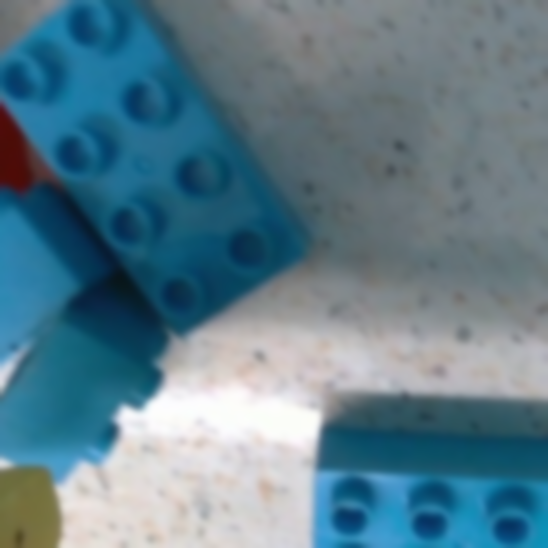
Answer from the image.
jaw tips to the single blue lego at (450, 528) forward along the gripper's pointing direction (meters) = 0.019
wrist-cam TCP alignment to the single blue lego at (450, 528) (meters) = 0.028 to the right, then 0.029 down
